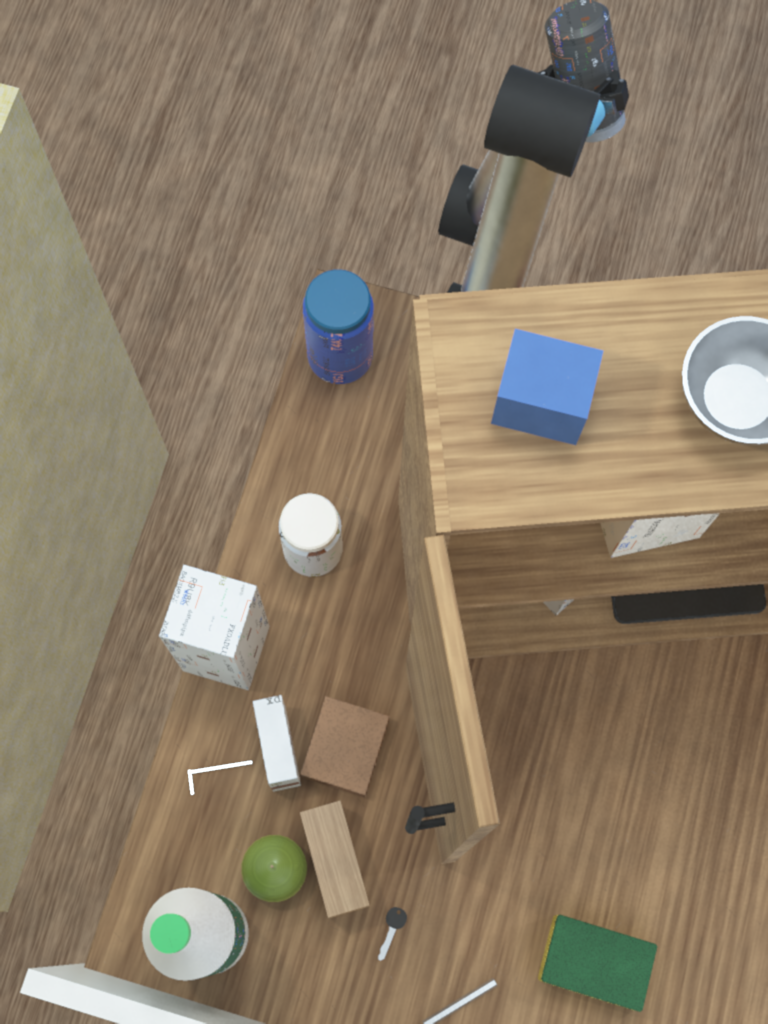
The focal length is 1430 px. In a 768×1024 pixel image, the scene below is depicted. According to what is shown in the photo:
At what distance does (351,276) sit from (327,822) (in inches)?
21.24

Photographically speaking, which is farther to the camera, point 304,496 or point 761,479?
point 304,496

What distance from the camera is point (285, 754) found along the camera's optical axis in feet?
4.521

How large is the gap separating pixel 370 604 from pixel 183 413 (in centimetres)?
113.7

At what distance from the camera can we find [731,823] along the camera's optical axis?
1438mm

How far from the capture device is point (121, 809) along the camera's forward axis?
2.349m

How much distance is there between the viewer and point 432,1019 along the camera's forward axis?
137.4 centimetres

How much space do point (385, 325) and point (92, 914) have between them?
3.964 feet

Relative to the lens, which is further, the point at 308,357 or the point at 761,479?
the point at 308,357

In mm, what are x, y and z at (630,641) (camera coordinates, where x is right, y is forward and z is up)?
(255, 1479, -134)

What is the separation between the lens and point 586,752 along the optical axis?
145.6 centimetres

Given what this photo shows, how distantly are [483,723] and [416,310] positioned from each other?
1.831ft

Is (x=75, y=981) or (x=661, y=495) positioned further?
(x=75, y=981)

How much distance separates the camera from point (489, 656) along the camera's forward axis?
1.480 m

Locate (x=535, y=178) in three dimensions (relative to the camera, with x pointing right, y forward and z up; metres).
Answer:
(0.131, 1.241, 0.289)

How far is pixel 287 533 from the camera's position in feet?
4.611

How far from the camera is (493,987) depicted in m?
1.385
